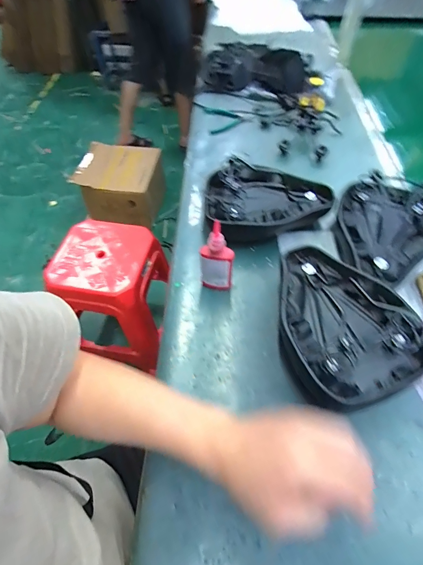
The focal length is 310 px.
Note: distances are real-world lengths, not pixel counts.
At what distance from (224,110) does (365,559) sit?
1098 millimetres

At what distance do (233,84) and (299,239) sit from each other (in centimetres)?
69.8

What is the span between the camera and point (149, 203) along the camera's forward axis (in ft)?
5.262

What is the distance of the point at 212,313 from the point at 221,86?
0.862 meters

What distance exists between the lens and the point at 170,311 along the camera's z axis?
22.14 inches

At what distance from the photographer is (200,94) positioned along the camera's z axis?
3.442 ft

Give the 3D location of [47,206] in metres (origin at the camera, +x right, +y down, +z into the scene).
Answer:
(-1.032, -0.478, 1.954)

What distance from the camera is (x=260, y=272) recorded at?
1.981ft

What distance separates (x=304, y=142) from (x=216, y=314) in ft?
1.932

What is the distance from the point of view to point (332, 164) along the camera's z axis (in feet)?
2.663

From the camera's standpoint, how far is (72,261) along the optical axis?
3.180 feet

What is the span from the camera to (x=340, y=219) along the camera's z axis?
2.017ft

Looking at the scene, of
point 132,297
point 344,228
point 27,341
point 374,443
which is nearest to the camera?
point 27,341

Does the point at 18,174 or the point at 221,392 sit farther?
the point at 18,174

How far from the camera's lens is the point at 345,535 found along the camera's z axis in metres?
0.364

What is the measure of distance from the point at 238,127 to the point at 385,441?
2.843 ft

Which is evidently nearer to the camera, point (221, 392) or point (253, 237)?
point (221, 392)

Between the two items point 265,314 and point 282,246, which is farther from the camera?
point 282,246

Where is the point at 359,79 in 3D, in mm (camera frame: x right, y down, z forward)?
(1004, -1377, 2116)

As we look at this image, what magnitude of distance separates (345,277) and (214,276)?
0.223 m

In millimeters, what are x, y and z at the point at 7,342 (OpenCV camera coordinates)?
(-153, 45, 234)

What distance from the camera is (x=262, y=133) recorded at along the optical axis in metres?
0.915

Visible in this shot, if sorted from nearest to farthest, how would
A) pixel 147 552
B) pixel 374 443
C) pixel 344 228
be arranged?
pixel 147 552 → pixel 374 443 → pixel 344 228
